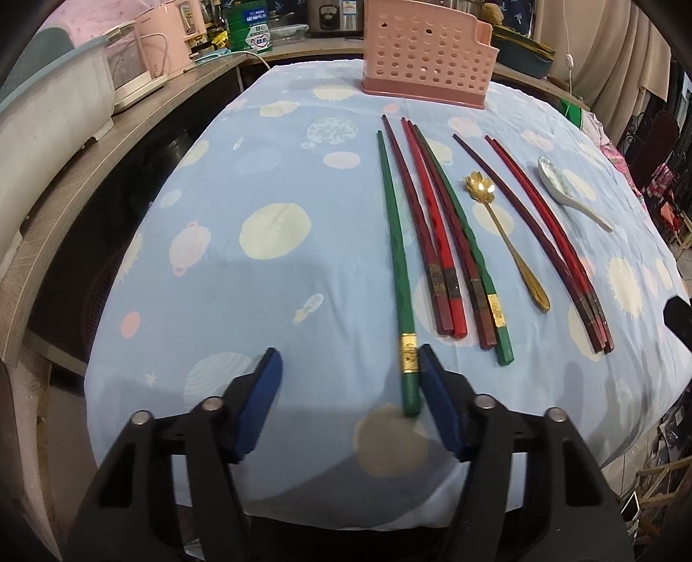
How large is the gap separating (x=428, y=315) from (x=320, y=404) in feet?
0.229

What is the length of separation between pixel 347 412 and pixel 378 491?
0.041 metres

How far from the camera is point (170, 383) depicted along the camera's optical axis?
112 mm

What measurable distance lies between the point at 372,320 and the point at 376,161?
0.453ft

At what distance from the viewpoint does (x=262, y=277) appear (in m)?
0.146

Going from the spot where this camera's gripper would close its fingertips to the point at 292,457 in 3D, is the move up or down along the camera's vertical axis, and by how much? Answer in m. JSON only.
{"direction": "down", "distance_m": 0.043}

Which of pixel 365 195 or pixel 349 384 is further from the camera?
pixel 365 195

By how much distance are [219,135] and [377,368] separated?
11.19 inches

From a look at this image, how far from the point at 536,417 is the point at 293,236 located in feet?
0.509

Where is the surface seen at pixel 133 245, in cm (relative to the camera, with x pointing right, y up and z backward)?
(-17.5, 2.9, -16.5)

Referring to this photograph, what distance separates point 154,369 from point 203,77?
486 millimetres

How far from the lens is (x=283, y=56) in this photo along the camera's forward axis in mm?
494

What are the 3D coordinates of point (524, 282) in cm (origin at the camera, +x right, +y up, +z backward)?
(11.3, -0.1, -14.3)

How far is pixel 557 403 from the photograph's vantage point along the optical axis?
0.331 ft

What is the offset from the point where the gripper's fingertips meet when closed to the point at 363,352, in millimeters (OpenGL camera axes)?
(8, 0, 7)

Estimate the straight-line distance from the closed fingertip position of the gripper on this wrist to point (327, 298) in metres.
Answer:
0.029

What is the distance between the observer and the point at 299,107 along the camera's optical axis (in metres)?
0.263

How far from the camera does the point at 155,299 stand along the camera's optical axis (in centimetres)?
13.9

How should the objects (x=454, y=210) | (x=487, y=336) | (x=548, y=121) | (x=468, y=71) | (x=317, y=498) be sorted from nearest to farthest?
(x=317, y=498)
(x=487, y=336)
(x=454, y=210)
(x=468, y=71)
(x=548, y=121)

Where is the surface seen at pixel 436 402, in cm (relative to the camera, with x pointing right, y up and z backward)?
(3.4, -4.6, -8.9)

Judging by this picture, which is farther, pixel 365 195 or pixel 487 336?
pixel 365 195

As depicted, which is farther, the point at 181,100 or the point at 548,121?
the point at 548,121

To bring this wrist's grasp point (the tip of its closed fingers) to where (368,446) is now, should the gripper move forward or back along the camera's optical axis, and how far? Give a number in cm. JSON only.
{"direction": "back", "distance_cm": 3.1}

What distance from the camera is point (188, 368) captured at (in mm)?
117

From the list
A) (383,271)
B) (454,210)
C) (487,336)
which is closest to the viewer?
(487,336)

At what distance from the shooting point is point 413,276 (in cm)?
14.5

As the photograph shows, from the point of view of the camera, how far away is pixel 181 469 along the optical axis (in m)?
0.088
